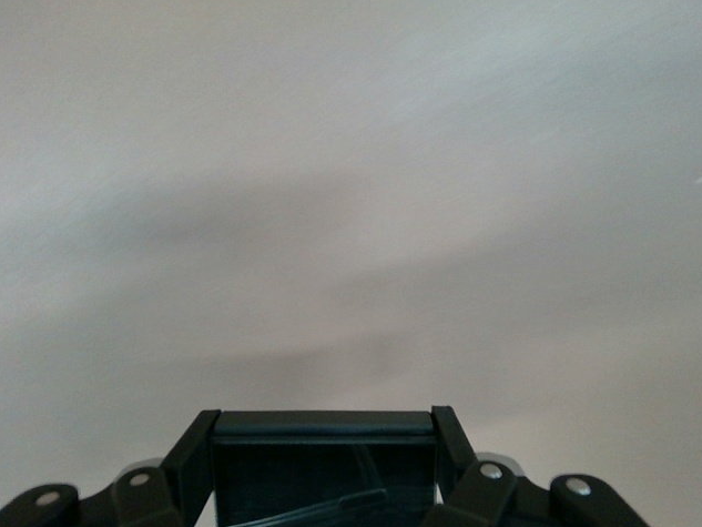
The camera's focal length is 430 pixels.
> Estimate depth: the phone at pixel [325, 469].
Approx. 13.5 centimetres.
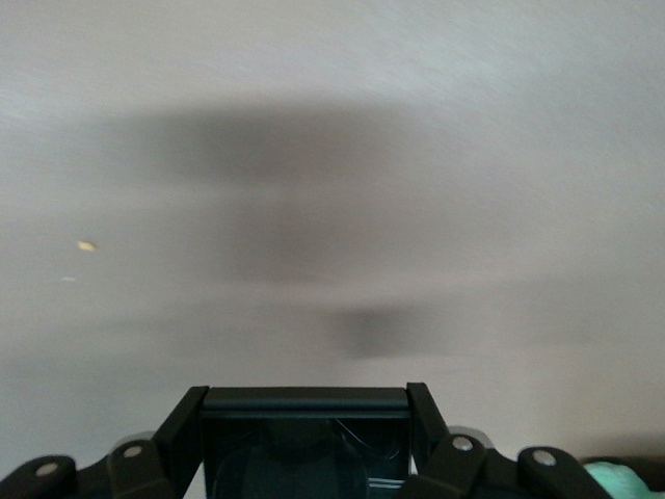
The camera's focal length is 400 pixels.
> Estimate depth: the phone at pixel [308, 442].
Approx. 13.9 centimetres.
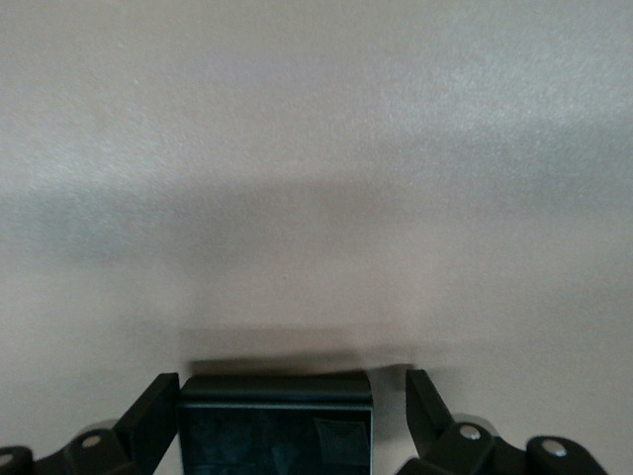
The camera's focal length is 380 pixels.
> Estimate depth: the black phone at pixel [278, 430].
Approx. 13.5 centimetres.
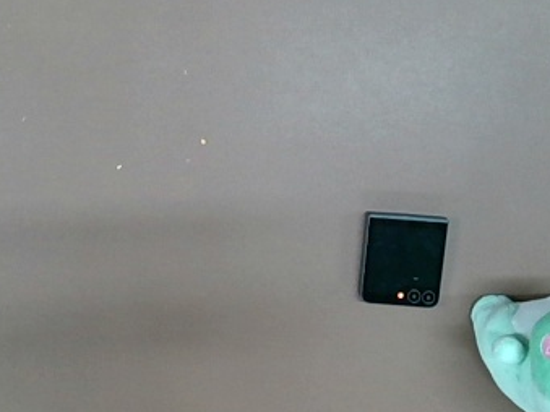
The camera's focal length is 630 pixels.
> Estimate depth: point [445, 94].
Approx. 56.5 centimetres.
